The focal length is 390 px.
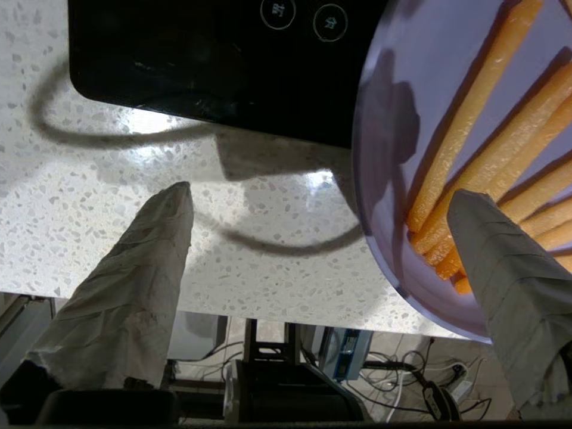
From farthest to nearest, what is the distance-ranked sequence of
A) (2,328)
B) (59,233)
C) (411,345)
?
(411,345) > (2,328) > (59,233)

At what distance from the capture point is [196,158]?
0.16m

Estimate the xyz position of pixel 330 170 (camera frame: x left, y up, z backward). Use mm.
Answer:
(-18, 18, -163)

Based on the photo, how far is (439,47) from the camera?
0.434 feet

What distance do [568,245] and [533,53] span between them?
0.291 feet

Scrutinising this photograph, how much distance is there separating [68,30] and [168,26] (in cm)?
3.5

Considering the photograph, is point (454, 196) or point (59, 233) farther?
point (59, 233)

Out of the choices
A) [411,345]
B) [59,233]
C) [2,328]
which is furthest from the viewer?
[411,345]

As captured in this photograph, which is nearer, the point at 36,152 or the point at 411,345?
the point at 36,152

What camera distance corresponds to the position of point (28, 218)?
16.3 cm

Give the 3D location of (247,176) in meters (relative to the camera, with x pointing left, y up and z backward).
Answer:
(0.016, 0.016, -0.162)

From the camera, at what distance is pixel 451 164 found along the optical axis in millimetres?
149

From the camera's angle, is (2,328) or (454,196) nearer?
(454,196)

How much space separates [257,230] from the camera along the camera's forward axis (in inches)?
6.83

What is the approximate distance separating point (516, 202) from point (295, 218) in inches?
3.60

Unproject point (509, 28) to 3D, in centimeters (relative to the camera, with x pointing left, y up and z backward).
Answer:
(-7.5, 6.3, -13.0)

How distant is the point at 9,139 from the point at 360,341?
0.85 meters

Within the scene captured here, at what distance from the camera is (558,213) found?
0.16 metres

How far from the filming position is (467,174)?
0.15 m

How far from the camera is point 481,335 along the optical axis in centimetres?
16.7

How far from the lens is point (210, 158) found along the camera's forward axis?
157 millimetres

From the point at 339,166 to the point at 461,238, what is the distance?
0.06 meters

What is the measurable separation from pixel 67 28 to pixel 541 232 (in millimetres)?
199
